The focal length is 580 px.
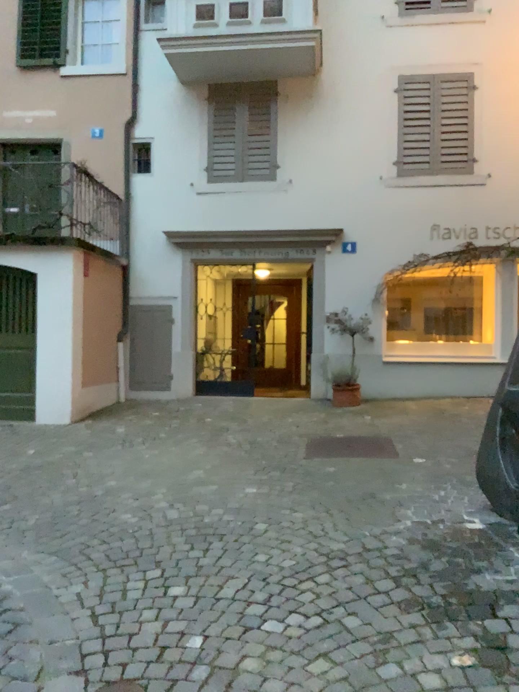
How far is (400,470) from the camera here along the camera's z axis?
180 inches

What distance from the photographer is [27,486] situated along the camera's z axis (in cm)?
461

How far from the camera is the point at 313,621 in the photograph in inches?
97.4

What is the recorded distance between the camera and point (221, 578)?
2945mm

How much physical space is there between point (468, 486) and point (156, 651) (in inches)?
99.8

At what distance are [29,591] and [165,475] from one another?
1931 millimetres

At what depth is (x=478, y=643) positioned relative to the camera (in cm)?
223

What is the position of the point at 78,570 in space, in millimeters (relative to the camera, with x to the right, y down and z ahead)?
(-981, 1264, 3146)

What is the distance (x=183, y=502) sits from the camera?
414cm

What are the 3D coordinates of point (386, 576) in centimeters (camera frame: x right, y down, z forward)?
(63, 116, 282)

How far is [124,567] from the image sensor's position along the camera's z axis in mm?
3154

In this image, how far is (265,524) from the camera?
3629mm

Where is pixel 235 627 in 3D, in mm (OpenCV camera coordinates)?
(-100, 1245, 2490)

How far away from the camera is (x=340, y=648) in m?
2.28
